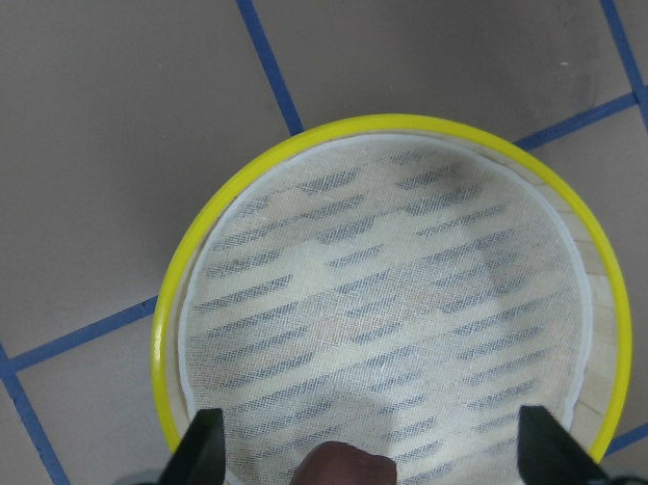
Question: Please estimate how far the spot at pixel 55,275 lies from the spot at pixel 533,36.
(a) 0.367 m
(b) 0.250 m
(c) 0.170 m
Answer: a

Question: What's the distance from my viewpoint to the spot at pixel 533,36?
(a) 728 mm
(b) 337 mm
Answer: b

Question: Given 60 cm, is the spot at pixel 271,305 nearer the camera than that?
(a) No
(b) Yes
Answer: b

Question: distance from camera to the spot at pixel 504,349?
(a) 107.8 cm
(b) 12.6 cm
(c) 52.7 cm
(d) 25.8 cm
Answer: d

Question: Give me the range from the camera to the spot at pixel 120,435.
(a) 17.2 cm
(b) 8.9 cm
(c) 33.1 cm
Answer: c

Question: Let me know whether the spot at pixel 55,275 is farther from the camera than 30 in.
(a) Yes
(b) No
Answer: b

